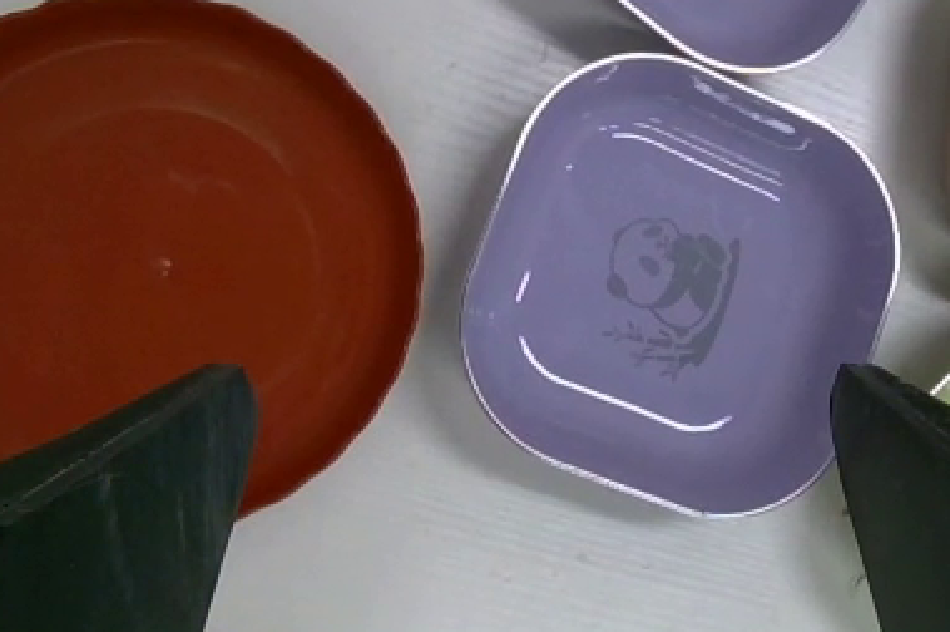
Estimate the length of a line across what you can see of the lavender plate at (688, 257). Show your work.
Real size ~ 14.4 cm
Opposite edges: (494, 215), (867, 355)
Size in pixels = sqrt((867 - 494)**2 + (355 - 215)**2) = 398 px
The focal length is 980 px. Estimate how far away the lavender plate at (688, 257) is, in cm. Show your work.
Depth = focal length * real size / size in pixels = 980 * 14.4 / 398 = 35.5 cm
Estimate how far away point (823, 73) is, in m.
0.382
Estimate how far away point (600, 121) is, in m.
0.353
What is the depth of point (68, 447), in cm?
10.8
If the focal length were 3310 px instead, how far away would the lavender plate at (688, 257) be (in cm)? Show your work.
Depth = focal length * real size / size in pixels = 3310 * 14.4 / 398 = 119.8 cm
